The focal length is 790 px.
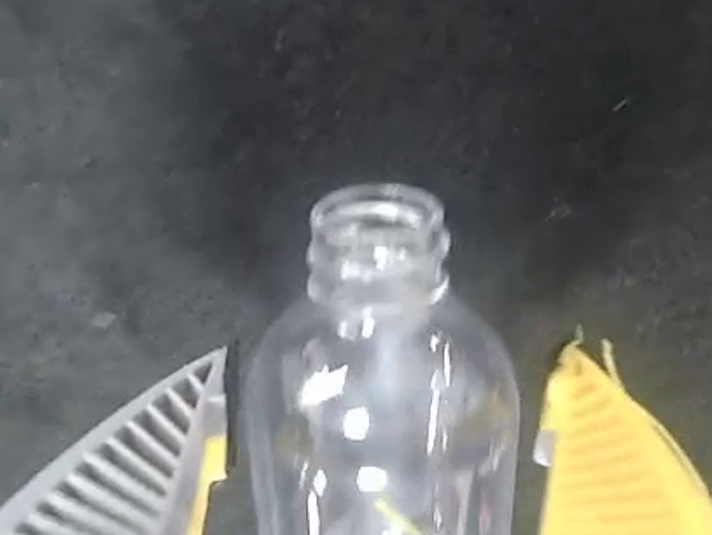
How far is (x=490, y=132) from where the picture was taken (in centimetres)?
12.7

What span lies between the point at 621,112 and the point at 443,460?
0.201 feet

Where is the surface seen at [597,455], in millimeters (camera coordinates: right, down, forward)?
(32, 25, 108)

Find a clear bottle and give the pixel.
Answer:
(382, 451)

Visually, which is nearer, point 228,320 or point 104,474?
point 104,474

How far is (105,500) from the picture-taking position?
95 millimetres

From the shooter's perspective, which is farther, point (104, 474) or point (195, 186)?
point (195, 186)

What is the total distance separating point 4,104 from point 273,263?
0.05 metres

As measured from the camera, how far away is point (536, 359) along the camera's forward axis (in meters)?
0.15

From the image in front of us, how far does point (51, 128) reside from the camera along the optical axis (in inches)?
4.81

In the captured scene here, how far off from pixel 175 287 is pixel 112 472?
0.139 feet

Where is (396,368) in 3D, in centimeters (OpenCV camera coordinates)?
(0.6, 1.5, 11.5)

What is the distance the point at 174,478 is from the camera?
10.2 centimetres

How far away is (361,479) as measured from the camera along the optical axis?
0.12 metres

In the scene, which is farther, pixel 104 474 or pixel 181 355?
pixel 181 355

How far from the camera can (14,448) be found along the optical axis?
0.15 meters

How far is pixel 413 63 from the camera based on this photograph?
0.400 feet

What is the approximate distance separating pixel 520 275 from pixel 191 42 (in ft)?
0.22
